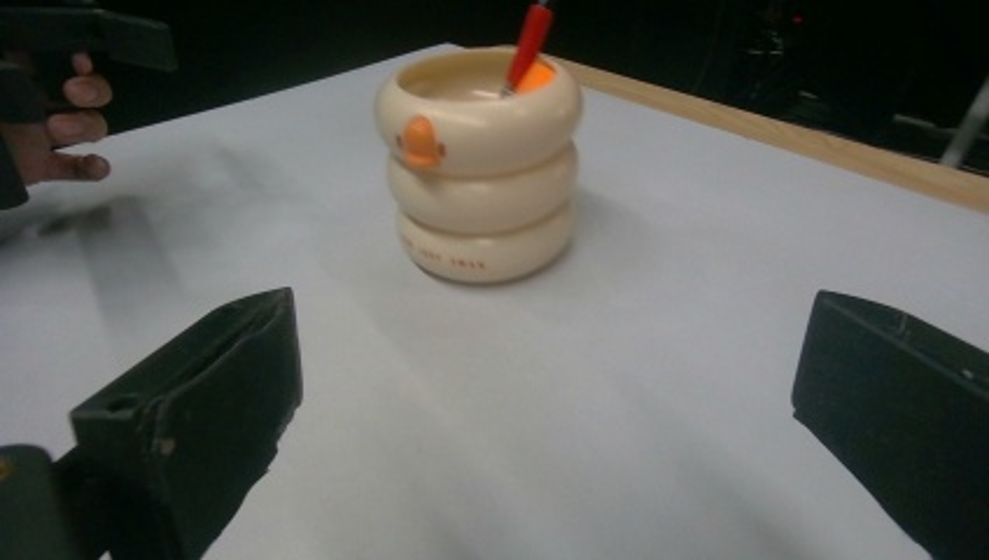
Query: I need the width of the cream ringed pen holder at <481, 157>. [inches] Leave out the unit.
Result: 3.7
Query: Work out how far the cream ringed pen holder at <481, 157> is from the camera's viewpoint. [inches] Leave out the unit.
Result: 8.7
